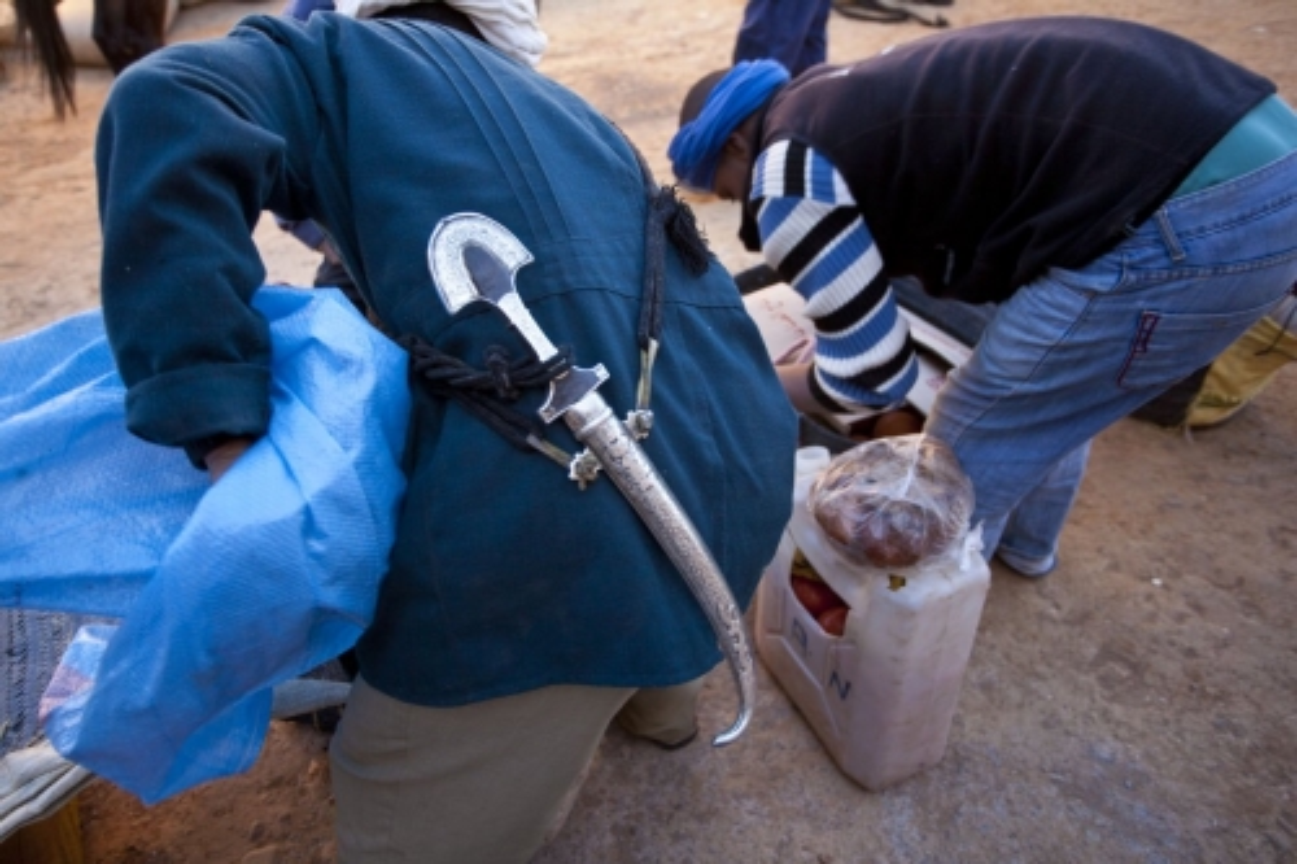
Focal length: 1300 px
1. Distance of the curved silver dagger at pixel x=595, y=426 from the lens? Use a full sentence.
The distance between the lens and the curved silver dagger at pixel x=595, y=426 is 1.04 meters.
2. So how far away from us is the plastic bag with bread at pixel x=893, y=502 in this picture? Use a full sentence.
Seen from the camera, the plastic bag with bread at pixel x=893, y=502 lies at a depth of 1.47 meters.
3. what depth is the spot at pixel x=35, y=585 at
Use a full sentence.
The camera sees the spot at pixel x=35, y=585 at a depth of 1.01 meters.
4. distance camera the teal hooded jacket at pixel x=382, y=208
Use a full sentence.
The distance between the lens and the teal hooded jacket at pixel x=382, y=208 is 1.06 meters.
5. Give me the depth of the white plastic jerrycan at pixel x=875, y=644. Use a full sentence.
The white plastic jerrycan at pixel x=875, y=644 sits 1.54 meters from the camera.
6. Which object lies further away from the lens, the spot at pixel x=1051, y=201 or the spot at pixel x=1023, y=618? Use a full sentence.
Of the spot at pixel x=1051, y=201 and the spot at pixel x=1023, y=618, the one sitting further away is the spot at pixel x=1023, y=618.
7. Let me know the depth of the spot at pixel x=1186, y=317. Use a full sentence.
The z-distance from the camera to the spot at pixel x=1186, y=317 is 1.50 meters.
